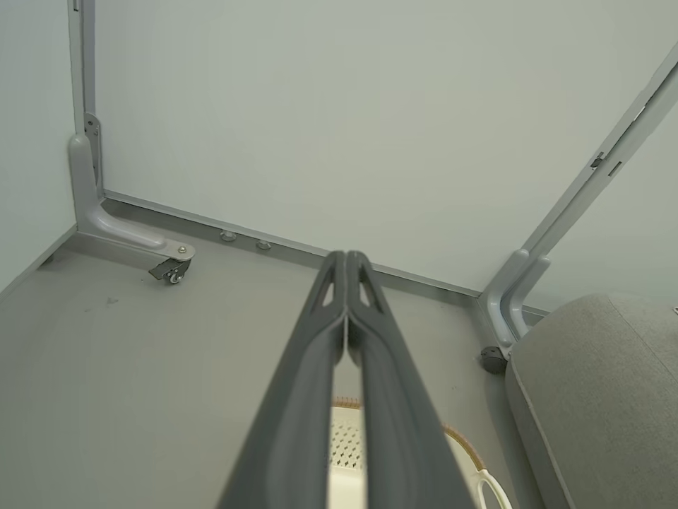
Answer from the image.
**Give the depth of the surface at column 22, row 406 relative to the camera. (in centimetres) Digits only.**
45.1

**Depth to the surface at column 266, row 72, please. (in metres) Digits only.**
0.582

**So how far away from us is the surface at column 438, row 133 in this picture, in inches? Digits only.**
25.7

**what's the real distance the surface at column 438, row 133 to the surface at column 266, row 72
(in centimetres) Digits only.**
33.4

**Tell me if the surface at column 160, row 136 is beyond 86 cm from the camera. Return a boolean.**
False

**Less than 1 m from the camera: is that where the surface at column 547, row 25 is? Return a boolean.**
True

